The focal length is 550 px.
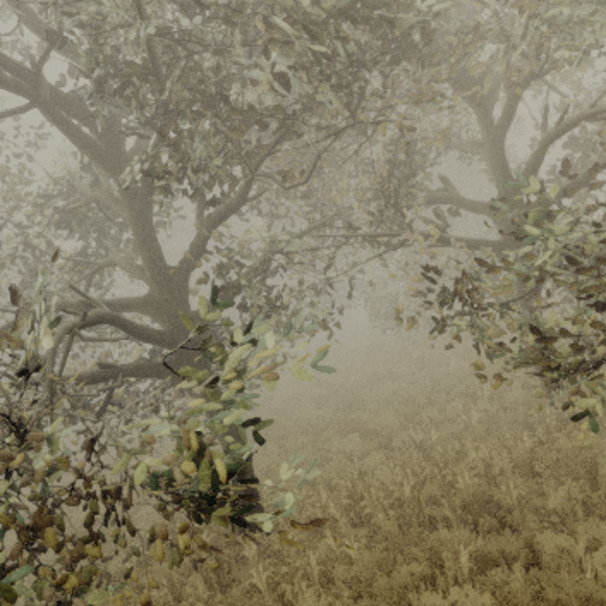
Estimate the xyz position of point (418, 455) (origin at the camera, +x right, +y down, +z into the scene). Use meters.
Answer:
(1.81, 2.42, 8.46)

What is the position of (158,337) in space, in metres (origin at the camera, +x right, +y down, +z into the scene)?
(-2.07, 0.52, 7.96)

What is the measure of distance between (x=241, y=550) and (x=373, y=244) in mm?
5231

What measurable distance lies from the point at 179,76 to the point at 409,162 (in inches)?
179

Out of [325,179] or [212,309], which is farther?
[325,179]

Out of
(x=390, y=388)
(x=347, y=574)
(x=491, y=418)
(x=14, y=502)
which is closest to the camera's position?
(x=14, y=502)

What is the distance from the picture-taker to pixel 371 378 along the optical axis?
17.5m

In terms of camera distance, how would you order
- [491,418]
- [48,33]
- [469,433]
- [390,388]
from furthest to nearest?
[390,388] → [491,418] → [469,433] → [48,33]

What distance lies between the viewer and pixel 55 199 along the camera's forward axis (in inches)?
428

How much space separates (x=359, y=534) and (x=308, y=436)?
6.76 meters

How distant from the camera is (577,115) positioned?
7.55m

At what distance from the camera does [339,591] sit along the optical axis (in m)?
5.81

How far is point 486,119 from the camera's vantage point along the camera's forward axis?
920 cm

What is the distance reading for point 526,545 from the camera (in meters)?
6.17

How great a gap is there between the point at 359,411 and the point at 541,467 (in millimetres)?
5837

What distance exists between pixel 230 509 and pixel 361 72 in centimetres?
523

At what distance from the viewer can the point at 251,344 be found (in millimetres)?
4306

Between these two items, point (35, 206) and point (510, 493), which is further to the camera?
point (35, 206)

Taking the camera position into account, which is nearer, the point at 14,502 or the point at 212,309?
the point at 14,502

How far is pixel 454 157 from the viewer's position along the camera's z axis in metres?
26.3

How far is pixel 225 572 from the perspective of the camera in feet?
23.4

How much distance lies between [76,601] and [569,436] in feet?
20.6

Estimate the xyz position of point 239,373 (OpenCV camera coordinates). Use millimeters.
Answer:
(-533, 610, 4650)
